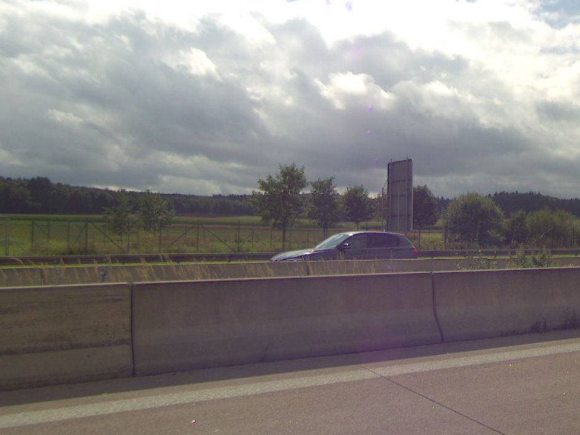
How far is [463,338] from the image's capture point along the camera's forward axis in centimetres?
707

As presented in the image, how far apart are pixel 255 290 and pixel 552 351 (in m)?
3.32

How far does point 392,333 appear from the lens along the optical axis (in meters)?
6.90

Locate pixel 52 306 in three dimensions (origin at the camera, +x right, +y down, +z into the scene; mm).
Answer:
(-2101, 769, 5831)

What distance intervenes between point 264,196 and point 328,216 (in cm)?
871

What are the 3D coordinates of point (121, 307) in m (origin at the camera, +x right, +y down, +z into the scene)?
(-1.56, 0.81, 6.01)

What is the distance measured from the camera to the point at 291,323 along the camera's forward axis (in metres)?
6.62

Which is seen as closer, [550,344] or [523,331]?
[550,344]

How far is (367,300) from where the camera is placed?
23.1 feet

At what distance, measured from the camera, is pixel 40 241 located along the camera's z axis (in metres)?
38.0

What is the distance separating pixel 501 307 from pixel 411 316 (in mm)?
1428

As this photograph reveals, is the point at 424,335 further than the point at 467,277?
No

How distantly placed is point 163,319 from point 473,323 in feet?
12.3

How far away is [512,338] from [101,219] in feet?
150

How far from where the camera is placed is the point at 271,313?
6585 mm

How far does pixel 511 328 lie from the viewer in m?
7.55

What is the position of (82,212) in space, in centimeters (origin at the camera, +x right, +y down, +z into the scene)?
(-1073, -24, 3395)

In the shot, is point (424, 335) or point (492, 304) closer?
point (424, 335)

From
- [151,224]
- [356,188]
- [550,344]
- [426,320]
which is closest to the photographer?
[550,344]

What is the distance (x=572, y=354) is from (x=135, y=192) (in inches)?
1890

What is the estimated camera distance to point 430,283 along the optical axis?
736 centimetres

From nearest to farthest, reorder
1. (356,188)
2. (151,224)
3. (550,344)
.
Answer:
1. (550,344)
2. (151,224)
3. (356,188)

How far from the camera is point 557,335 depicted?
7.25 m
